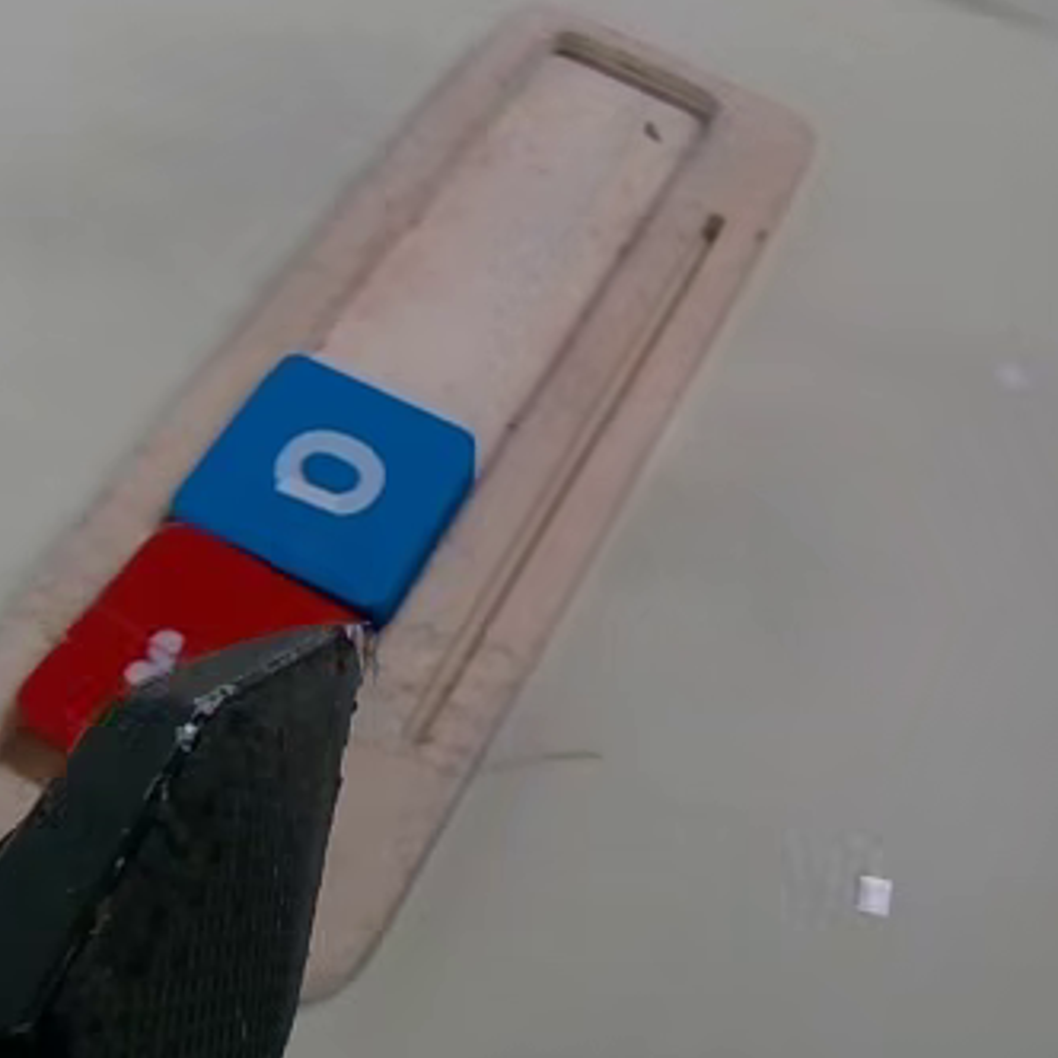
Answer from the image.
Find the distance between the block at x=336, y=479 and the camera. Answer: 16.6 cm.
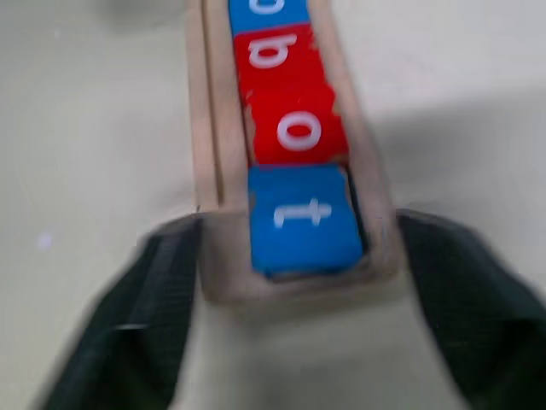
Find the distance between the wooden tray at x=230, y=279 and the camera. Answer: 9.7 cm.
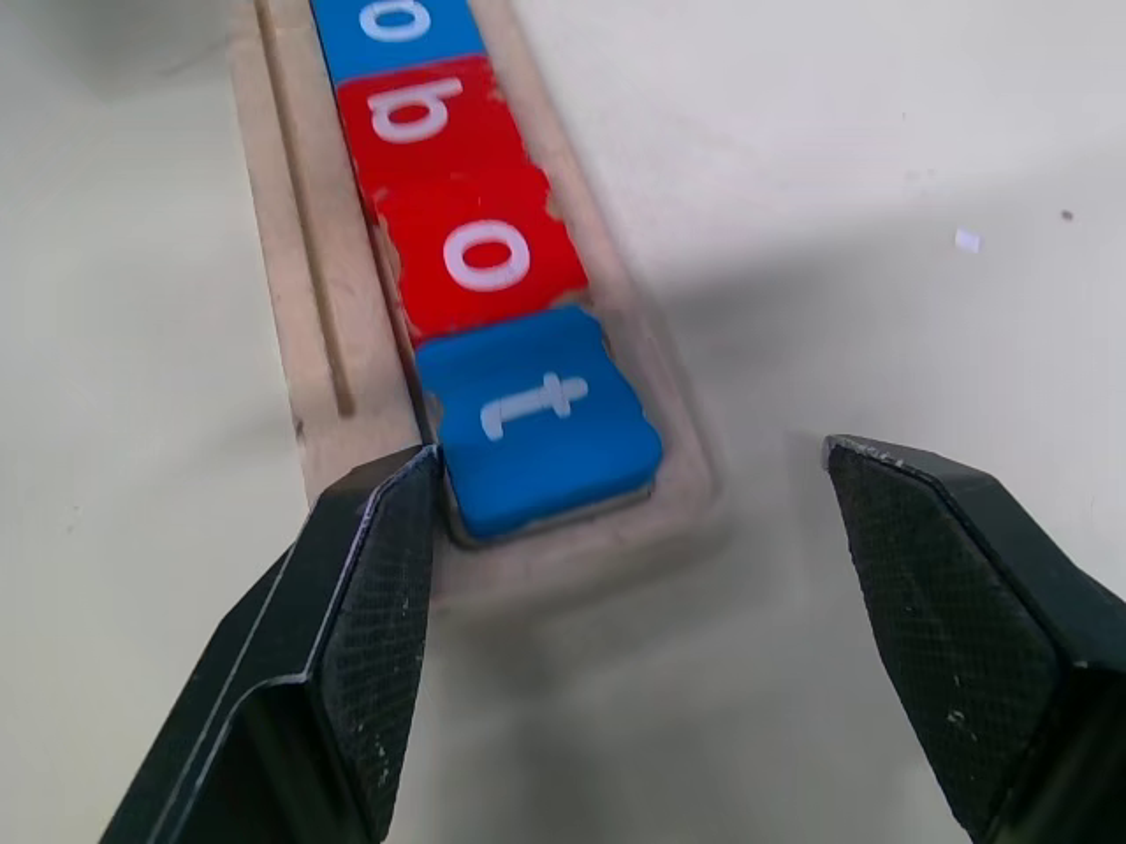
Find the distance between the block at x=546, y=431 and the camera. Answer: 9.8 cm.
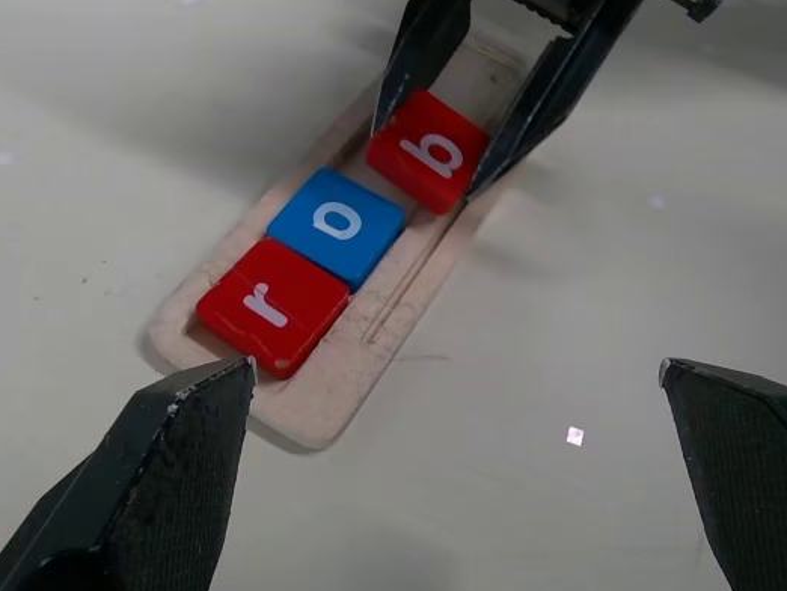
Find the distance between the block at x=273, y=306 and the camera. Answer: 15.9 cm.
